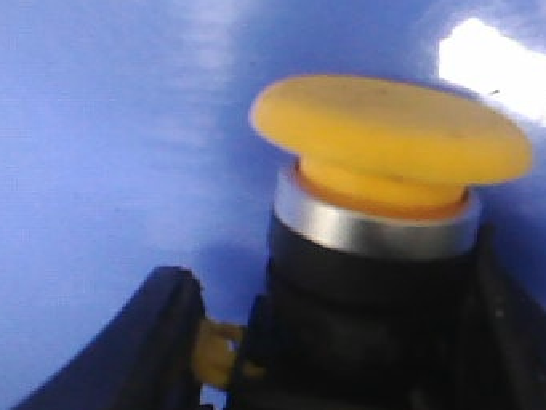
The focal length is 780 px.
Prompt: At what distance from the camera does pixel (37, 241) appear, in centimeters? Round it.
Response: 14 cm

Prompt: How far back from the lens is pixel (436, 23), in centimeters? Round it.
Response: 13 cm

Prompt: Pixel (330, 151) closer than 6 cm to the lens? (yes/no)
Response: no

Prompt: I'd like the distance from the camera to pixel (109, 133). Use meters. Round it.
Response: 0.14 m

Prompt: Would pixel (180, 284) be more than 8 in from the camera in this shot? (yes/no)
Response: no

